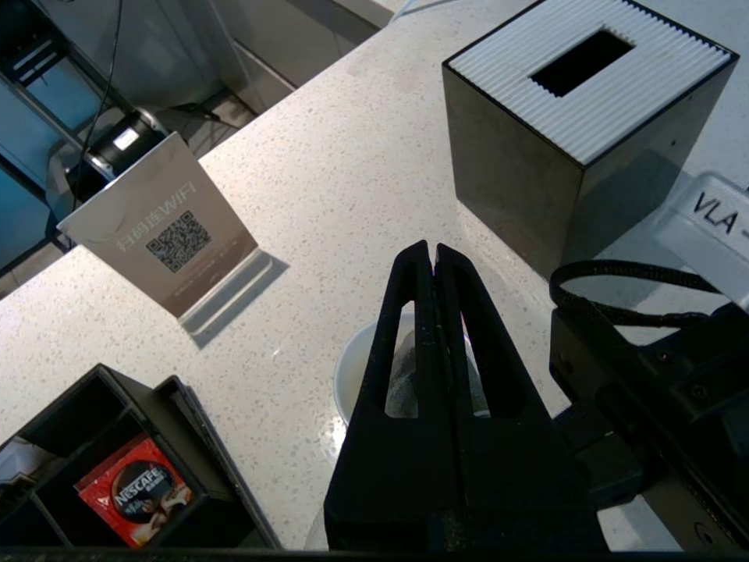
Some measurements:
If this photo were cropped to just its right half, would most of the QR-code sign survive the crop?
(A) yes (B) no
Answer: B
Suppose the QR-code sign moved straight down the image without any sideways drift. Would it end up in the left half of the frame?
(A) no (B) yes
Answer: B
